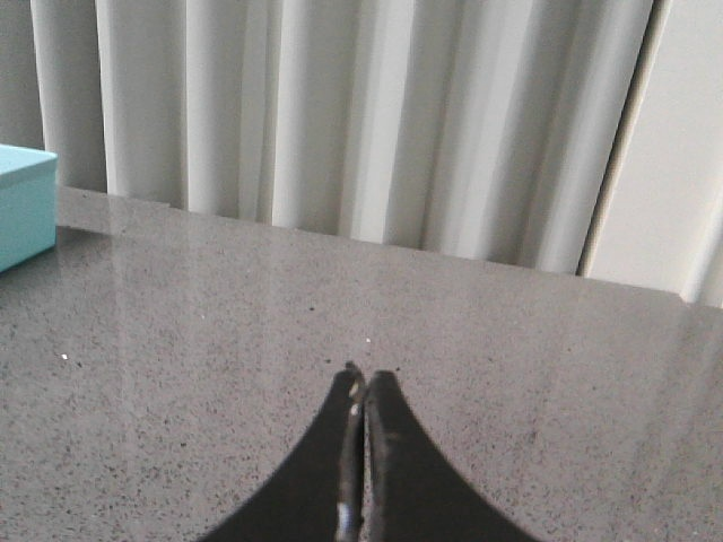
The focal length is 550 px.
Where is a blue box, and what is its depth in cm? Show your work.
Position in the image: (26, 168)
Edges: (28, 149), (28, 256)
Apparent span = 256 - 149 = 107 px
Physical span ≈ 11.5 cm
Distance = focal length * physical span / apparent span = 550 * 11.5 / 107 = 59.1 cm
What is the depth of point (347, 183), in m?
0.738
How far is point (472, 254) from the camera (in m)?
0.733
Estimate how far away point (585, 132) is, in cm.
65.1
